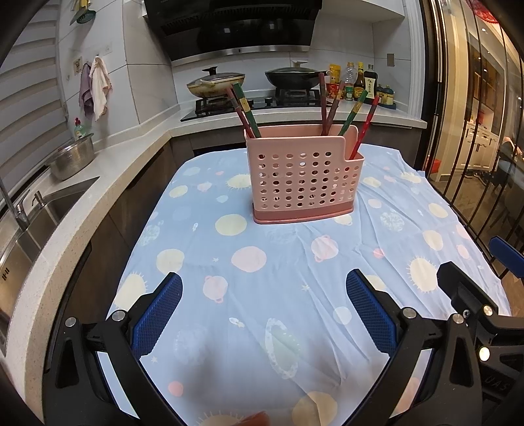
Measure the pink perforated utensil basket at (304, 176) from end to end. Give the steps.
Physical size ≈ 15.9 cm
Endpoints: (301, 124), (312, 220)
Size in pixels = √((312 - 301)² + (220 - 124)²) = 97 px
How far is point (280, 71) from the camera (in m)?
0.840
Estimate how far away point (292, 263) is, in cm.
26.9
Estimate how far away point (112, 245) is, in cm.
38.7
